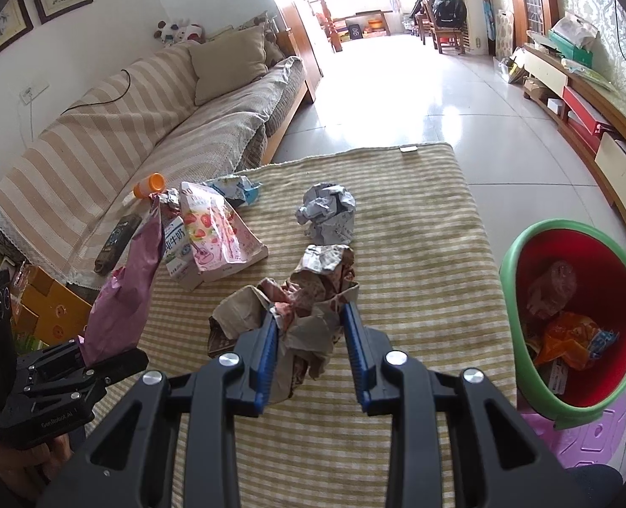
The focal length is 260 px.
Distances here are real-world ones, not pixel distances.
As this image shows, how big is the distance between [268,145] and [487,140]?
1024 millimetres

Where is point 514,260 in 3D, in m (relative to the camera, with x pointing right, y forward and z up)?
(0.209, 0.210, -0.009)

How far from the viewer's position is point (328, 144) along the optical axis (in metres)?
1.246

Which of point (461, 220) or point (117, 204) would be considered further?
point (117, 204)

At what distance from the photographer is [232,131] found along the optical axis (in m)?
0.775

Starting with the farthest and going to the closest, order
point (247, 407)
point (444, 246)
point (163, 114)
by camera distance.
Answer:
point (163, 114) > point (444, 246) > point (247, 407)

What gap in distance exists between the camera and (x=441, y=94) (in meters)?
1.294

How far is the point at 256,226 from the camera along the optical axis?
1.107 ft

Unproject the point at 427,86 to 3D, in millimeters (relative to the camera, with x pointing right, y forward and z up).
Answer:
(800, 1403, 1157)

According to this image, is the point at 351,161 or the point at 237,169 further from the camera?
the point at 237,169

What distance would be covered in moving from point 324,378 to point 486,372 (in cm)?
13.6

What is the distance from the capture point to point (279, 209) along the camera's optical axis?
0.342 m

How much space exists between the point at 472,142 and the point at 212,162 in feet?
3.606

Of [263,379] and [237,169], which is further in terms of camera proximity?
[237,169]

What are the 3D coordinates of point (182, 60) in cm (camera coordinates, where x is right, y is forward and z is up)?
(-78.8, 108.2, 115.1)

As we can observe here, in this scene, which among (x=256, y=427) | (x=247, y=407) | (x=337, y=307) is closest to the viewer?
(x=247, y=407)

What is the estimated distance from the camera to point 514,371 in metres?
0.150

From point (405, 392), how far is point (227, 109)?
3.900 ft

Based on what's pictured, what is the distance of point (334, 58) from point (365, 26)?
4.982ft

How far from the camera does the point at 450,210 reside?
25.7 cm

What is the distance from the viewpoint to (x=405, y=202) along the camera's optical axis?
0.925 ft

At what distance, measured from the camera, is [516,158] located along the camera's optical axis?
2.711 ft

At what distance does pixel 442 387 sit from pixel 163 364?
0.298 m
